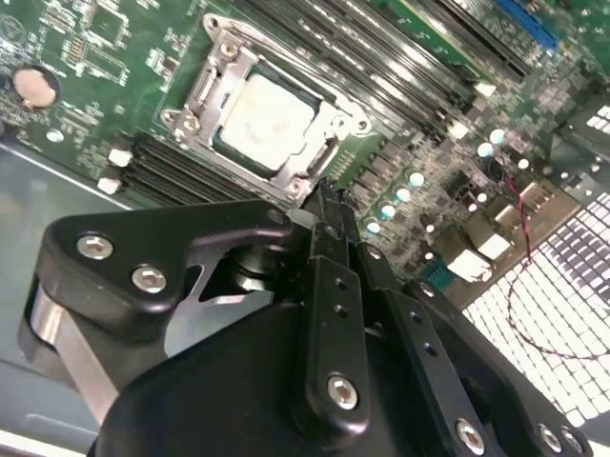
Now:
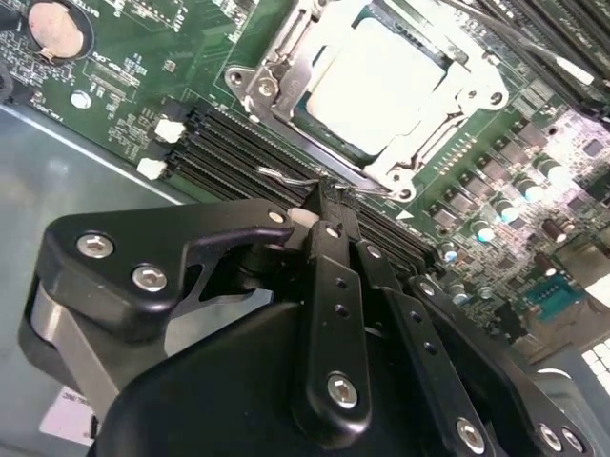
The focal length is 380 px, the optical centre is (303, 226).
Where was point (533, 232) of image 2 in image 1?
[414, 225]
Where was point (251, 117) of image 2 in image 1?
[182, 145]
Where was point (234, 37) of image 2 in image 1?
[165, 88]
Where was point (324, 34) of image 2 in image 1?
[227, 86]
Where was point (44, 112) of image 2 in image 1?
[27, 145]
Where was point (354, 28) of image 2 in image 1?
[247, 80]
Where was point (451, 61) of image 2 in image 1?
[321, 100]
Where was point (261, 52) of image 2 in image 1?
[185, 99]
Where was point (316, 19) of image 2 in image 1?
[221, 75]
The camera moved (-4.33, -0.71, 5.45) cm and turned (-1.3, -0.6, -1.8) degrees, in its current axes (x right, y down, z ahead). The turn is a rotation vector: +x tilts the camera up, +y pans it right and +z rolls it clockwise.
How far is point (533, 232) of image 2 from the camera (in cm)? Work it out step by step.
Same point in image 1: (414, 225)
Lens distortion: small
Corrected for the turn = (414, 225) rotated by (1.3, 0.6, 1.8) degrees = (418, 220)
Shift in x = 418 − 533 = -115 px
Pixels from centre = 418 − 303 = 115 px
Depth = (focal length × move right − pixels from centre × move ahead) ÷ shift = (380 × (-4.33) − 115 × 5.45) ÷ (-115) = (-1645.4 − 626.75) ÷ (-115) = -2272.15 ÷ (-115) = 19.8 cm
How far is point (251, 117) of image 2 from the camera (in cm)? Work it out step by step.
Same point in image 1: (182, 145)
Lens distortion: small
Corrected for the turn = (182, 145) rotated by (1.3, 0.6, 1.8) degrees = (188, 133)
Shift in x = 188 − 251 = -63 px
Pixels from centre = 188 − 303 = -115 px
Depth = (focal length × move right − pixels from centre × move ahead) ÷ shift = (380 × (-4.33) − (-115) × 5.45) ÷ (-63) = (-1645.4 − (-626.75)) ÷ (-63) = -1018.65 ÷ (-63) = 16.2 cm
